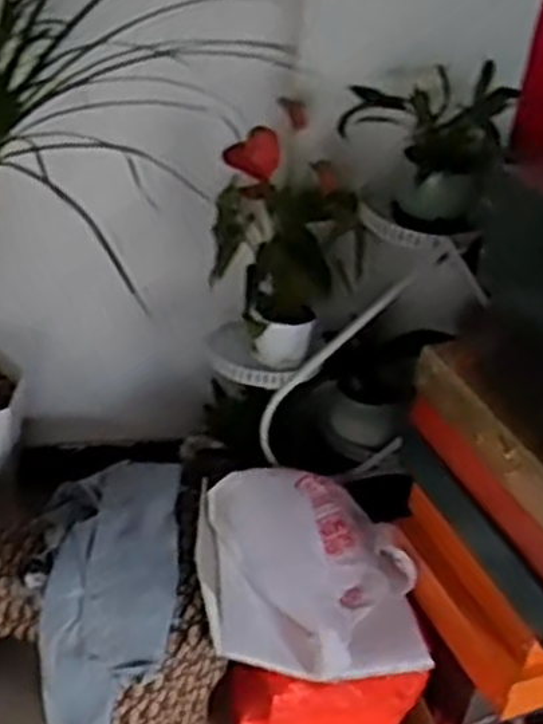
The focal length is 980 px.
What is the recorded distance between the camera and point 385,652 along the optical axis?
1659 mm

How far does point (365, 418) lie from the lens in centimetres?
187.6

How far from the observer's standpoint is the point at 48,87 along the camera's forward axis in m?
1.53

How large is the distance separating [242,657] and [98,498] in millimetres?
341

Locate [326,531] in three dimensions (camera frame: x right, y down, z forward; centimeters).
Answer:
(9.8, 30.4, 171.7)

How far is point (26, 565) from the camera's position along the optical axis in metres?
1.51

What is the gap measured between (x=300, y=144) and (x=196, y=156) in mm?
199

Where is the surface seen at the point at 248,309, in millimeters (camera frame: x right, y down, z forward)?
(-40, -90, 1739)

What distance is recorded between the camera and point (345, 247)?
1.72 m

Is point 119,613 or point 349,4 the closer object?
point 119,613

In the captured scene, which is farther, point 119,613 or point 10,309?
point 10,309

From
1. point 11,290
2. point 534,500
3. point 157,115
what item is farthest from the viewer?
point 11,290

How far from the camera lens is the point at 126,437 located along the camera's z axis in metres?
2.09

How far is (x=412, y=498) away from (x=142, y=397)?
578 millimetres

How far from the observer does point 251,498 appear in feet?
5.11

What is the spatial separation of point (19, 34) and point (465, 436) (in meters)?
0.93

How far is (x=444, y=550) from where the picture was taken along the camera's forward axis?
5.602 ft

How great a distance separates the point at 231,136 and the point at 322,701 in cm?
93.3

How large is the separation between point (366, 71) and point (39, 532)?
0.93m

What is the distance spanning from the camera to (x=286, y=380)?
177.4cm

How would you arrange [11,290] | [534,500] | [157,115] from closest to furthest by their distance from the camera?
1. [534,500]
2. [157,115]
3. [11,290]

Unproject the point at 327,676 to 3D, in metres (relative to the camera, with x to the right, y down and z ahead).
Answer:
(0.091, 0.506, 1.524)

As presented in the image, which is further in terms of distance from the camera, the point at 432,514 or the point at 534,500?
the point at 432,514
